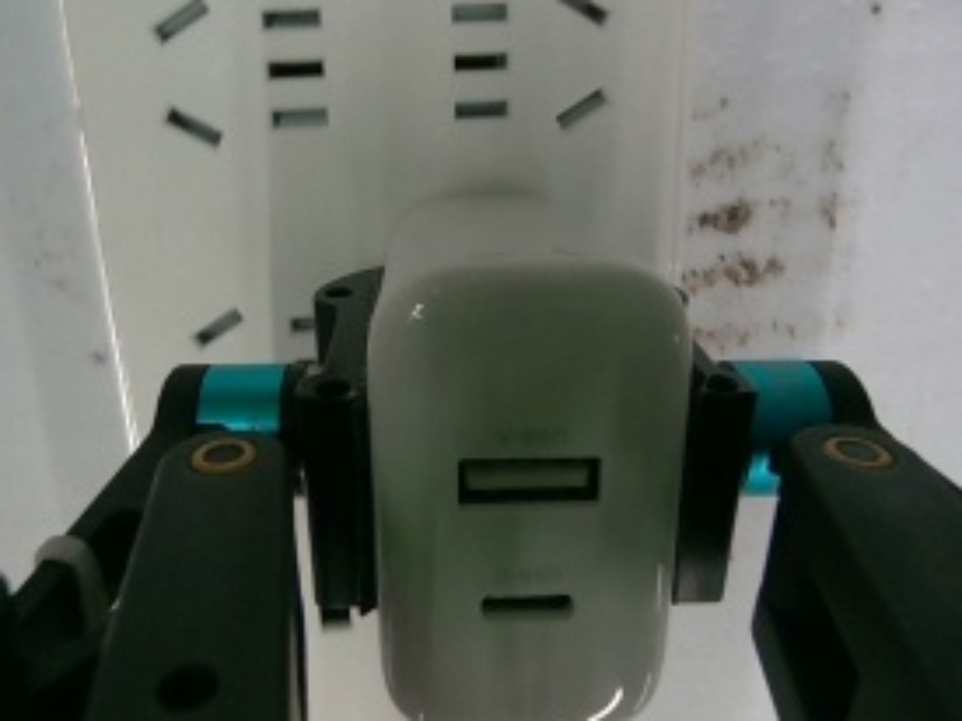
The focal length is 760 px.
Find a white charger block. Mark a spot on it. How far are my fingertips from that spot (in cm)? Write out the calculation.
Where the fingertips would meet: at (479, 379), depth ≈ 11.2 cm
White charger block: at (529, 344), depth ≈ 7.2 cm
Ahead = object depth - fingertip depth = 7.2 - 11.2 = -4.0 cm
Right of the fingertips ≈ 0.2 cm
Down from the fingertips ≈ -0.6 cm
Total distance = √(ahead² + right² + down²) = √((-4.0)² + 0.2² + (-0.6)²) = 4.0 cm
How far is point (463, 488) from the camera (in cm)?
7.5
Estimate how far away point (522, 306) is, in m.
0.071
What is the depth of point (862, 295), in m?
0.152
